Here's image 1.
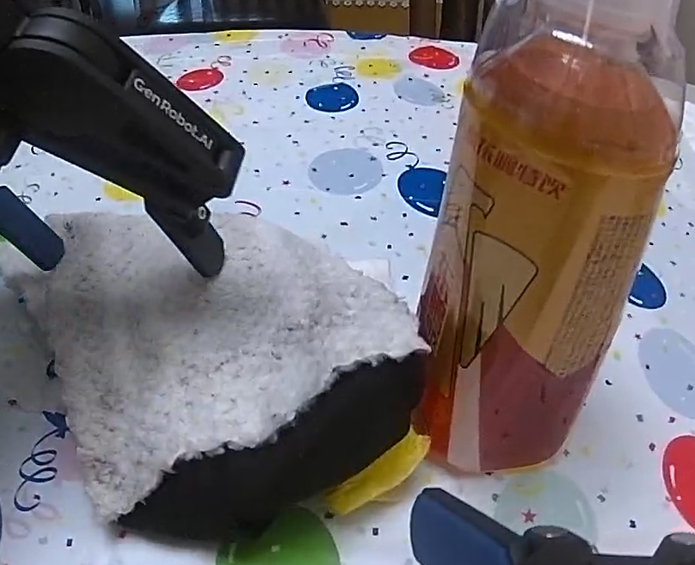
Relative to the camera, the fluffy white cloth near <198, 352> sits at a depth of 23.0cm.
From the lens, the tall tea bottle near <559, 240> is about 16.5cm away.
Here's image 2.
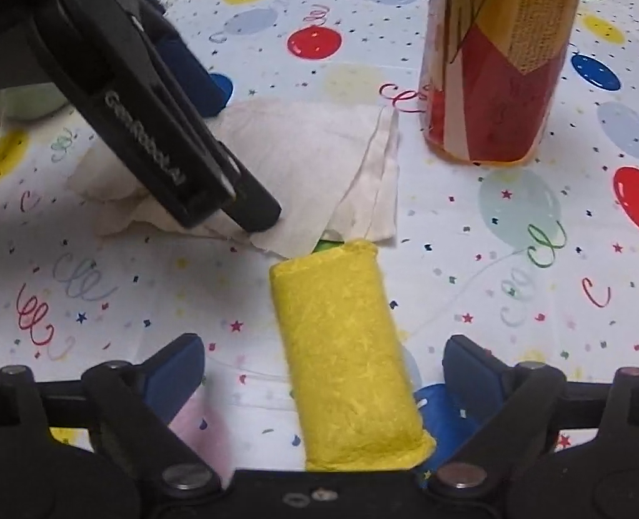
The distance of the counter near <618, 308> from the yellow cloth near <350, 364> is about 12.9cm.
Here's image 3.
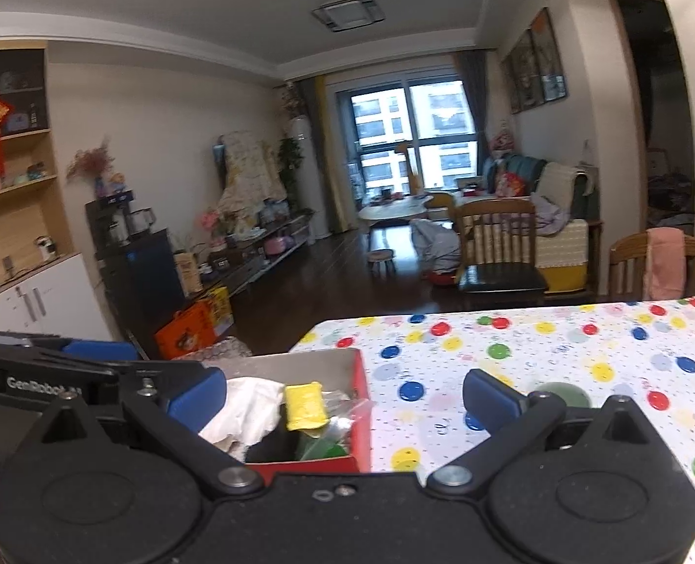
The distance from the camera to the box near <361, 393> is 43.9cm.
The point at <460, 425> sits 46.3cm from the camera.
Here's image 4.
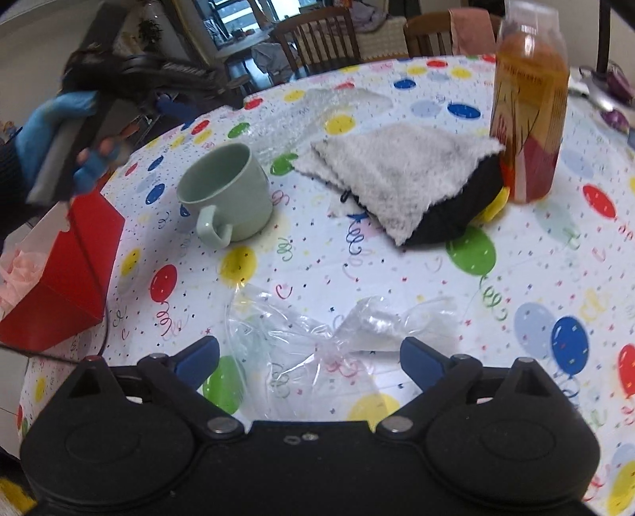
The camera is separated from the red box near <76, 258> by 30.4cm.
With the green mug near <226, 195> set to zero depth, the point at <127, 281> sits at 9.6cm.
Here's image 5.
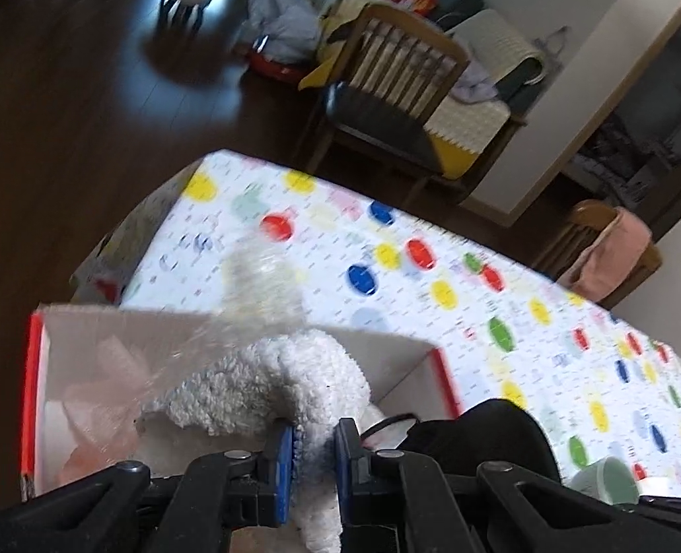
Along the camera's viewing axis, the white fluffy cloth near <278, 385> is 13.5cm out.
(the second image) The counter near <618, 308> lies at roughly 18.0cm from the camera.
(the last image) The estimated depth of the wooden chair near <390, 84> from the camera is 181.2cm.
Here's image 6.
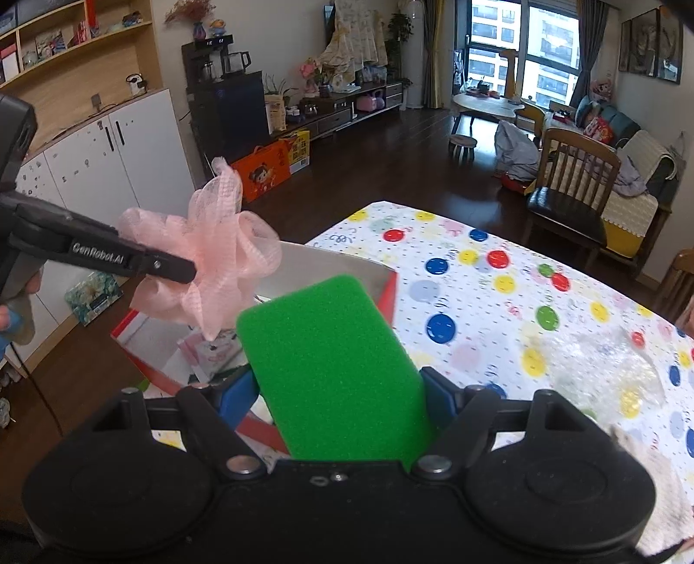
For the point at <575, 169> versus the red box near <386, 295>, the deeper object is the point at <575, 169>.
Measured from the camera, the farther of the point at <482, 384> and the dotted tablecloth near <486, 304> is the dotted tablecloth near <486, 304>.
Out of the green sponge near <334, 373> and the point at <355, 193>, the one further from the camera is the point at <355, 193>.
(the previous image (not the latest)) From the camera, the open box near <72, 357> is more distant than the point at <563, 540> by 20.8cm.
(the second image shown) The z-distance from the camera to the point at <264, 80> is 27.8cm.
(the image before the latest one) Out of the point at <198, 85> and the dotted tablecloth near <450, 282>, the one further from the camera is the point at <198, 85>.
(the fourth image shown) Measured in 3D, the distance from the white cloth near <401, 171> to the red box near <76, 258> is 40.5cm.
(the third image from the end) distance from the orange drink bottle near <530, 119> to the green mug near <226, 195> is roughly 26.2cm
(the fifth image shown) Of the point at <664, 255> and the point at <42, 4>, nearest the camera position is the point at <664, 255>.
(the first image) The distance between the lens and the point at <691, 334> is 30.8cm.
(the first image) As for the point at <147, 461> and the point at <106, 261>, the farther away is the point at <106, 261>.
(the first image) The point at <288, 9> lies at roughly 152.8cm from the camera.
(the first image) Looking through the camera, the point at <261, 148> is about 40.6cm away.
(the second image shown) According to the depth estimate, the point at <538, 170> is 22.7cm from the camera.
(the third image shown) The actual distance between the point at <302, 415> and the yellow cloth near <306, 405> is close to 1.6cm.
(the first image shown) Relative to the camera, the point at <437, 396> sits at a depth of 22.3cm.
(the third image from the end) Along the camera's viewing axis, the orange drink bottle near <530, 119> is 15.7cm out.
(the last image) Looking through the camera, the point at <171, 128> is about 152.6cm away.
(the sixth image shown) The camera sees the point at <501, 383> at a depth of 36.7cm.
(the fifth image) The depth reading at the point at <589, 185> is 332.2cm.
